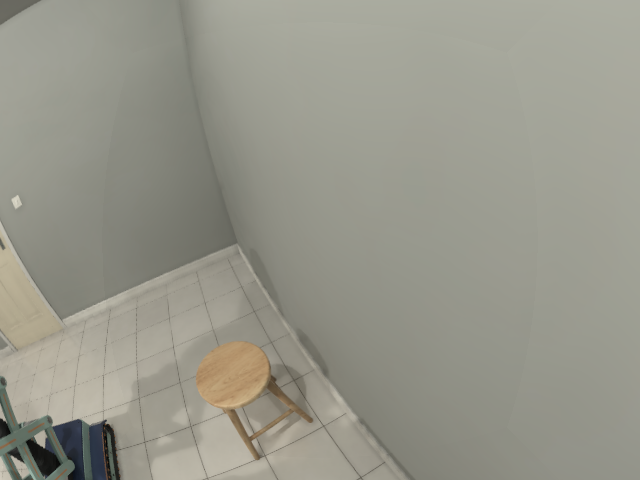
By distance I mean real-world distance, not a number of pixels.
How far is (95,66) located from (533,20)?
2244 mm

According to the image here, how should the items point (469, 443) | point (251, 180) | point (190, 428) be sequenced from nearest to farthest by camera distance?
1. point (469, 443)
2. point (251, 180)
3. point (190, 428)

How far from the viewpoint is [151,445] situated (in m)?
0.956

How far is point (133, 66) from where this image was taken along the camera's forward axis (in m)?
1.335

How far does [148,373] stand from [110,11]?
2.451 m

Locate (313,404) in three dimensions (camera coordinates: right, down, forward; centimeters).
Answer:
(-3.1, 78.5, 116.3)

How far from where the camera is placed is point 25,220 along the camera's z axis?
1.255m

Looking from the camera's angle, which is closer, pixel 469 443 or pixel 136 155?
pixel 469 443

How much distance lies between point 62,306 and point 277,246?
2.276 meters

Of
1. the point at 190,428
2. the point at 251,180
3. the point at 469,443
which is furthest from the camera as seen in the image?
the point at 190,428

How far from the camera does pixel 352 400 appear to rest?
3.113 feet

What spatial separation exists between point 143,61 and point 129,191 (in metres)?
0.955

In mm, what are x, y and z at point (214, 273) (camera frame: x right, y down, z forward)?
(-876, 278, 2178)

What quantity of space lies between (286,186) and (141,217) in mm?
1725

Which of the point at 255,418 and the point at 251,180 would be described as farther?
the point at 255,418

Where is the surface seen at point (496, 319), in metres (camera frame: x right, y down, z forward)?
(0.188, 0.085, 0.246)

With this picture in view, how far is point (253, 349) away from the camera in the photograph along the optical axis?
96.3 centimetres

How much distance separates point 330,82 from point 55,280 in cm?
259.0

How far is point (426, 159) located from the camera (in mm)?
262

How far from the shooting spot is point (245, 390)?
2.673ft

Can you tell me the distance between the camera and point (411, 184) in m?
0.298

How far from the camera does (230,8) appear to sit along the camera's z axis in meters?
0.544

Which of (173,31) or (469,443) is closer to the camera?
(469,443)
